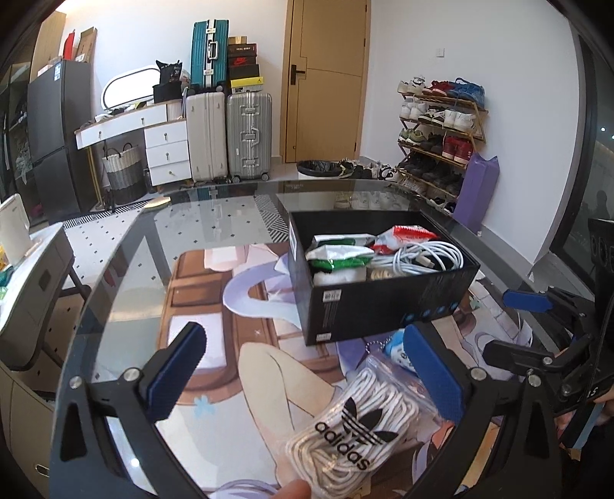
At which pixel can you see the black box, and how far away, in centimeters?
(384,303), 18.5 centimeters

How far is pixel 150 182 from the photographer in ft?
5.26

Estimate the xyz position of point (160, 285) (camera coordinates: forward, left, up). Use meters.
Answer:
(0.248, 0.177, -0.037)

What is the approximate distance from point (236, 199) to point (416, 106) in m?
1.62

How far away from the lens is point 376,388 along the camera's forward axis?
15.4cm

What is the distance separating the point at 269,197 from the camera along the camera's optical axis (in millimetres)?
484

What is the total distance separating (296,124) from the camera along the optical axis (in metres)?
2.15

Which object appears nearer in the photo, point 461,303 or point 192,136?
point 461,303

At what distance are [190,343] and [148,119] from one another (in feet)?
6.23

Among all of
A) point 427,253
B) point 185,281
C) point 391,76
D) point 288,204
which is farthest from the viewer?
point 391,76

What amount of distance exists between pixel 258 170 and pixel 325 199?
149.0cm

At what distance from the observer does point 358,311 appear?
0.18m

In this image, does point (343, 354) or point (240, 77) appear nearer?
point (343, 354)

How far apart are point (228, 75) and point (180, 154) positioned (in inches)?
28.92

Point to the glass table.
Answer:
(115, 292)

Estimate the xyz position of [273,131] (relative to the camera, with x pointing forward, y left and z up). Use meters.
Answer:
(2.112, 0.319, 1.239)

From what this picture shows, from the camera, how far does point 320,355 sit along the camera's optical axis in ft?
0.64

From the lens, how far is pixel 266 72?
171.0cm

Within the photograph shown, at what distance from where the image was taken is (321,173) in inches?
45.82
